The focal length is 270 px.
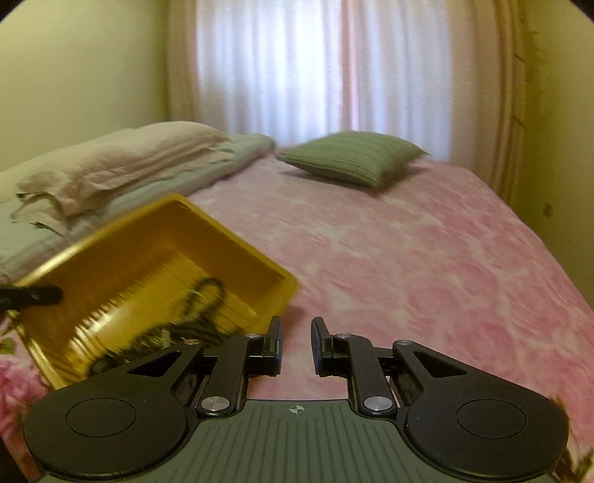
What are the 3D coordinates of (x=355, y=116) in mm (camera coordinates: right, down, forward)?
(411, -963, 1707)

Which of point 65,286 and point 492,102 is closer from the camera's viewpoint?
point 65,286

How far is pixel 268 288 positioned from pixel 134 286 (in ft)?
0.582

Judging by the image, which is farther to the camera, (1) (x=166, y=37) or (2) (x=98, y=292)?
(1) (x=166, y=37)

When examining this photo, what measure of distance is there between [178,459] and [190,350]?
0.044 meters

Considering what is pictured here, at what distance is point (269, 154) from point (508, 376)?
4.695 ft

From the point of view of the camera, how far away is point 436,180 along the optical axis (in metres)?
0.922

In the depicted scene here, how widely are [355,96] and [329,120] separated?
264 mm

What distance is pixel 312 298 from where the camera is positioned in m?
0.382

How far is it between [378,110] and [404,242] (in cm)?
151.3

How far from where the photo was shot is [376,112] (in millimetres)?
1654

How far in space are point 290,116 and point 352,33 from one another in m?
0.792

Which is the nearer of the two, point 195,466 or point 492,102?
point 195,466

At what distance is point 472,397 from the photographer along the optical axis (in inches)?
2.02

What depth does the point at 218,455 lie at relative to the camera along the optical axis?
0.133ft

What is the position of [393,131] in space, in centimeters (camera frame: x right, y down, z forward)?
(66.9, -85.5, 168.2)

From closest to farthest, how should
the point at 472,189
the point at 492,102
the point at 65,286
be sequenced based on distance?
1. the point at 65,286
2. the point at 472,189
3. the point at 492,102

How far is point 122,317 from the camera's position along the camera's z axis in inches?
10.95

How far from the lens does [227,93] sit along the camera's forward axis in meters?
1.870

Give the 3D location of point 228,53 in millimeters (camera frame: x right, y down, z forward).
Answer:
(-527, -1585, 1701)

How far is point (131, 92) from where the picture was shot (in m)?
1.643

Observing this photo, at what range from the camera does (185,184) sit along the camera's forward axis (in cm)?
82.7

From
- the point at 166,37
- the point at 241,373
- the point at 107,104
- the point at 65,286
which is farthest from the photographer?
the point at 166,37
